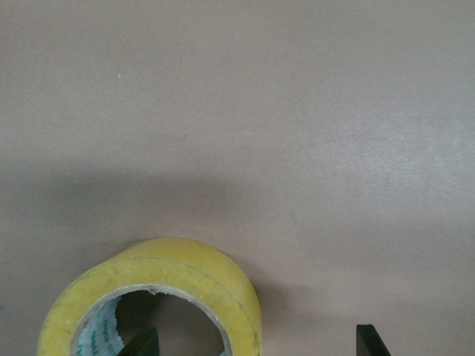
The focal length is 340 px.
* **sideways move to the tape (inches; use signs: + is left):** 3.4
